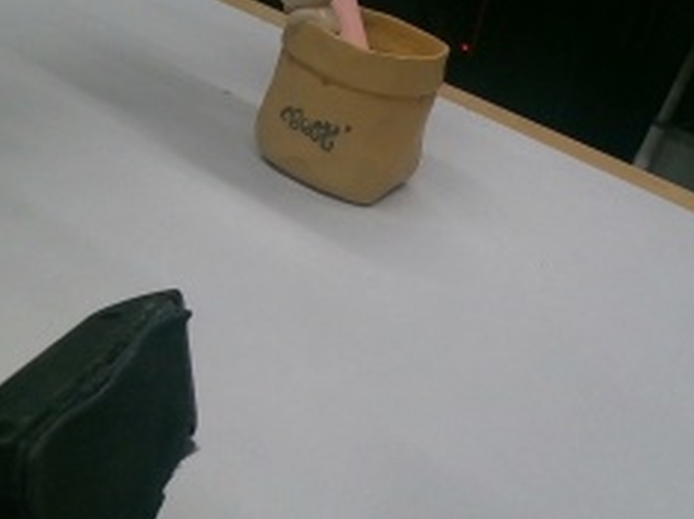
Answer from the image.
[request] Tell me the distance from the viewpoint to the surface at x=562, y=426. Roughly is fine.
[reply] approximately 22 cm
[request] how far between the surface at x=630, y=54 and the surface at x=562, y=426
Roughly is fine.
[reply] approximately 159 cm
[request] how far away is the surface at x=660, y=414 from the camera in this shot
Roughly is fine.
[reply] approximately 23 cm
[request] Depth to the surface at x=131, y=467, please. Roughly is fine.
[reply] approximately 7 cm
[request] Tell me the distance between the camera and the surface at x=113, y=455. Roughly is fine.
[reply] approximately 7 cm
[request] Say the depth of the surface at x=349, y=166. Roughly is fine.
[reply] approximately 31 cm
